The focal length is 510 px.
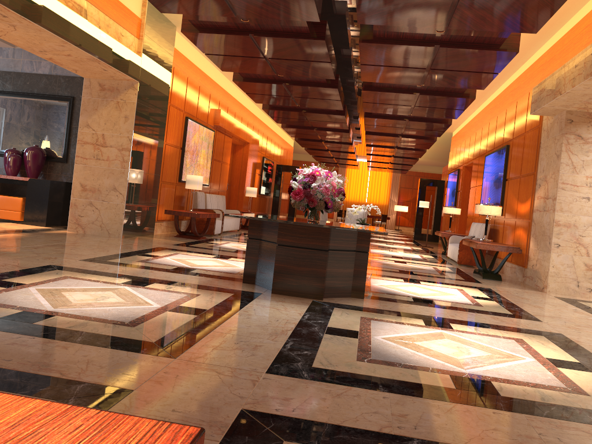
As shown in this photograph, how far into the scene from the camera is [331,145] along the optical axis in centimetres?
1945

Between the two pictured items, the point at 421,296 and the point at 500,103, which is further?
the point at 500,103

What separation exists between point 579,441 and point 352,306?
2.71 m

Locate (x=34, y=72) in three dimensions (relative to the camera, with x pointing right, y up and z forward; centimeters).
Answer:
(-530, 261, 1039)

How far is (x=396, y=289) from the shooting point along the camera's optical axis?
635 cm

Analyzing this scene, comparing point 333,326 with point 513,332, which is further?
point 513,332

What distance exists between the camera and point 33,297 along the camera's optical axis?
3.88 metres

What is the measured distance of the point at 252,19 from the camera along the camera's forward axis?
7.04 m

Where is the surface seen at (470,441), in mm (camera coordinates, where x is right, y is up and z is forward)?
(734, -1010, 2157)

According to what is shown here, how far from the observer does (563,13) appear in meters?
7.66

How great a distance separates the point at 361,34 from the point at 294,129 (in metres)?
9.11

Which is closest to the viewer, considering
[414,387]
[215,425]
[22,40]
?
[215,425]

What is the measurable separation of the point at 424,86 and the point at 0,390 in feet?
29.0

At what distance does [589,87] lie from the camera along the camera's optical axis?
6324mm

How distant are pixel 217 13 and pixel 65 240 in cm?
403

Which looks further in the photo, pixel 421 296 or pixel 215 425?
pixel 421 296

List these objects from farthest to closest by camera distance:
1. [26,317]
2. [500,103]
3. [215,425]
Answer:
[500,103] > [26,317] > [215,425]

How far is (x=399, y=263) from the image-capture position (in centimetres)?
972

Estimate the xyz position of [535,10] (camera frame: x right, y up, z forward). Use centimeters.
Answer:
(259, 207, 556)

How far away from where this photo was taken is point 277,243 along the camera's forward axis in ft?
16.8

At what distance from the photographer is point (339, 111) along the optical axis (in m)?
13.1

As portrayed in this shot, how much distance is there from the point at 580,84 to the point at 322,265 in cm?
399

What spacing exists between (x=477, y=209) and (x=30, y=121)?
29.0 feet
